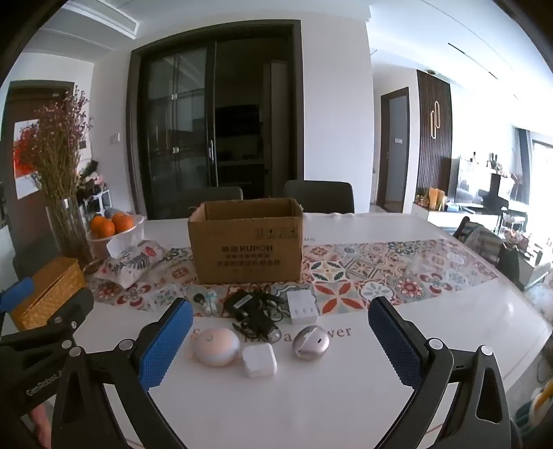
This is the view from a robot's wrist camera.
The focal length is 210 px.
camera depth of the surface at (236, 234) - 40.9 cm.
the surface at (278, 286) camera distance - 45.4 cm.
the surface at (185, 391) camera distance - 22.0 cm.
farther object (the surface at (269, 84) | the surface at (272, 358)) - The surface at (269, 84).
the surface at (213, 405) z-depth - 20.6 cm.
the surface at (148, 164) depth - 162.2 cm.
